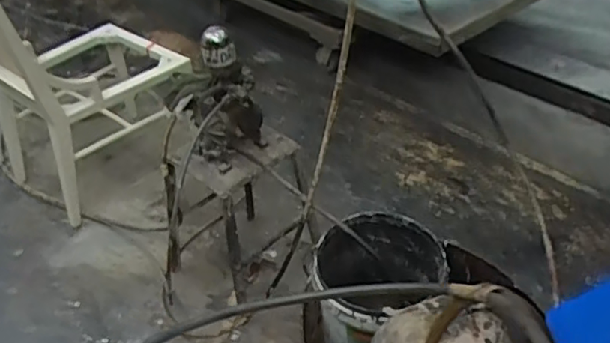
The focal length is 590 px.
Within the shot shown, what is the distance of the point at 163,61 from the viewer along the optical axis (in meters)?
1.95

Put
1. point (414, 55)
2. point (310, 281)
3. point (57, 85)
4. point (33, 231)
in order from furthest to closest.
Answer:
1. point (414, 55)
2. point (33, 231)
3. point (57, 85)
4. point (310, 281)

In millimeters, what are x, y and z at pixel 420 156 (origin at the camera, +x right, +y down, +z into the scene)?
(422, -53, 2161)

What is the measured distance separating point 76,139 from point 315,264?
105.8 cm

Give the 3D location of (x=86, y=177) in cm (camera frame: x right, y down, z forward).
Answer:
(-72.0, 2.1, 195.4)

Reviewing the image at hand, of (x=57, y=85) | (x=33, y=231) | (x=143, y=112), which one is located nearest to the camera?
(x=57, y=85)

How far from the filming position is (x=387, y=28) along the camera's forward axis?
6.868ft

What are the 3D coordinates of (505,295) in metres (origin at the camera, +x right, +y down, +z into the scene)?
(0.151, 0.093, 0.445)

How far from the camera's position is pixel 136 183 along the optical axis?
6.809ft

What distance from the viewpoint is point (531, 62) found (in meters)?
2.41

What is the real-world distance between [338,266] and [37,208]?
1.12m

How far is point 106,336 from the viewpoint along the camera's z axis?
1.59 meters

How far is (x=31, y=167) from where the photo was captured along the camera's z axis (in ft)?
6.85

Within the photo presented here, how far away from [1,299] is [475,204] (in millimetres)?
1499

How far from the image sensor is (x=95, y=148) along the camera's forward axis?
1963 millimetres

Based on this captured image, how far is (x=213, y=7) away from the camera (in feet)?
8.60

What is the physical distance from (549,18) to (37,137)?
2.05 m

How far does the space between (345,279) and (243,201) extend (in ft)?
1.56

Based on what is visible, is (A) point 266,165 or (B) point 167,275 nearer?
(A) point 266,165

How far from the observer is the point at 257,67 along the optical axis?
8.886ft

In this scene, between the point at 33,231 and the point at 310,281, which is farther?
the point at 33,231

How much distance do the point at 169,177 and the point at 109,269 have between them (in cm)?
39.2

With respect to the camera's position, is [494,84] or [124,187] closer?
[124,187]
